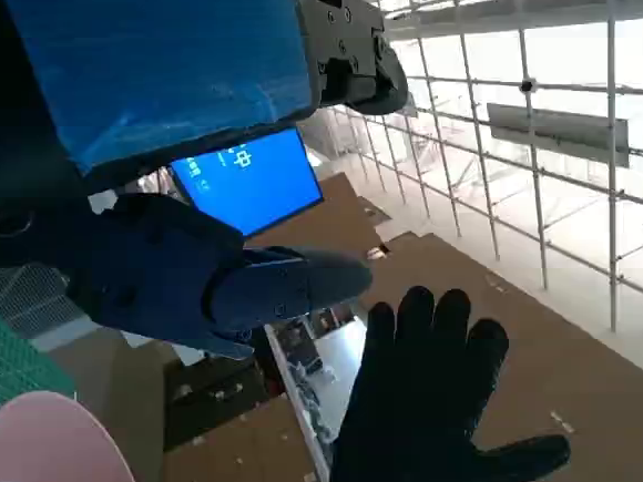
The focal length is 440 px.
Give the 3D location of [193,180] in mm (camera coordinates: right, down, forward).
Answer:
(-308, -147, 1043)

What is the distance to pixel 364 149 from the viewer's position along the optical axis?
5056mm

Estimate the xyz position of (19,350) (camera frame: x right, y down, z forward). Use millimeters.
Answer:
(-324, 118, 462)

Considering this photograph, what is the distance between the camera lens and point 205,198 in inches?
42.37

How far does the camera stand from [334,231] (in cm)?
285.2

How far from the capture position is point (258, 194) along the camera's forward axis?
3.696 ft

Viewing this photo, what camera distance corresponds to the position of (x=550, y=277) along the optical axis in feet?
10.328

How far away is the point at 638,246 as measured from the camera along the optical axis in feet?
8.465

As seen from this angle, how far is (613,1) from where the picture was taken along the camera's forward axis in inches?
78.84

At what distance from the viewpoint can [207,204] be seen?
1.083 meters

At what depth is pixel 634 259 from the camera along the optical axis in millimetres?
2617
